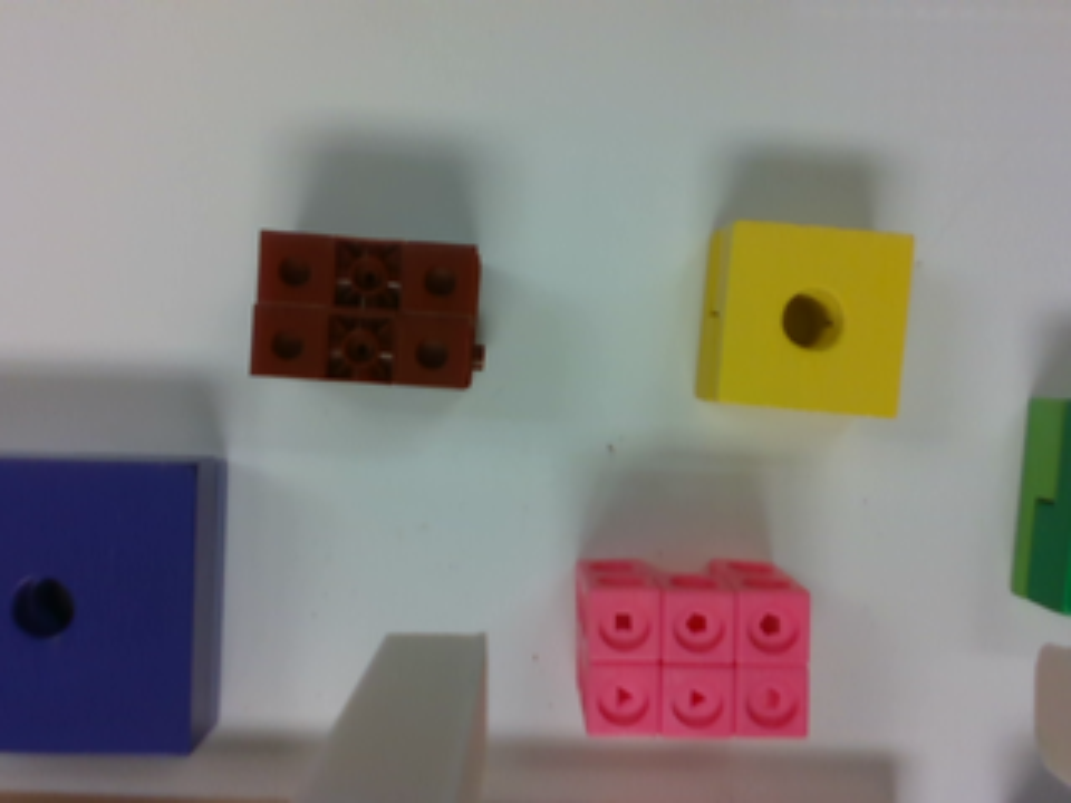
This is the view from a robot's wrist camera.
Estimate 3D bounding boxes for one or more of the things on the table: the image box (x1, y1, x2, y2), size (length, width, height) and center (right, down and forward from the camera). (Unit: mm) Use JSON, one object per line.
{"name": "pink cube block", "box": [576, 562, 663, 662], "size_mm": [21, 21, 39], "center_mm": [22, 57, 292]}
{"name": "pink cube block", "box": [710, 562, 810, 666], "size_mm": [22, 20, 40], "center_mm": [62, 58, 293]}
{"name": "yellow cube block", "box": [696, 221, 914, 418], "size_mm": [53, 49, 30], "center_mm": [75, -23, 295]}

